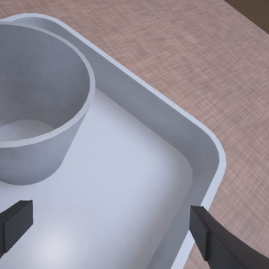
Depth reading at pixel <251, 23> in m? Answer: roughly 0.47 m
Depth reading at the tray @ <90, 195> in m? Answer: roughly 0.17 m
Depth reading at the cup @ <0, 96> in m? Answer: roughly 0.16 m
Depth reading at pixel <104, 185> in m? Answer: roughly 0.18 m
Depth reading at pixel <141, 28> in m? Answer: roughly 0.33 m
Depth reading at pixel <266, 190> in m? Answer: roughly 0.23 m
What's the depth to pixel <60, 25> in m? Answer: roughly 0.21 m
